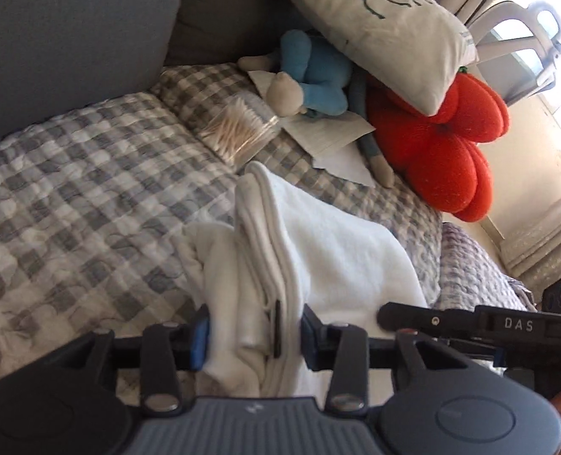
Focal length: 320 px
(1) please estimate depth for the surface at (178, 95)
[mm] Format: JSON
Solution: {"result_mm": 402}
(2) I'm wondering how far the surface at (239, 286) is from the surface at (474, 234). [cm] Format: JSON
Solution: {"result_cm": 234}
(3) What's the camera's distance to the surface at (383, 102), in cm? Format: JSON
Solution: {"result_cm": 54}
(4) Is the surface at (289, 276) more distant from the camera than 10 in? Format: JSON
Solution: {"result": false}
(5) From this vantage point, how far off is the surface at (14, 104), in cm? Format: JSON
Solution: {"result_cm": 18}
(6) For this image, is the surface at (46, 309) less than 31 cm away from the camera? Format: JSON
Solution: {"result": true}
